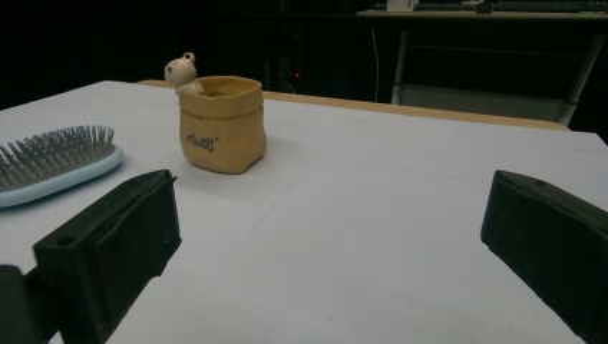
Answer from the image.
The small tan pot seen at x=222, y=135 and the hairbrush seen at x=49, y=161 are 16.2 cm apart.
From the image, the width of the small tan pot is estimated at 7.6 cm.
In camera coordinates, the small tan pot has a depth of 27.8 cm.
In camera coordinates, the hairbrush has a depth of 28.3 cm.
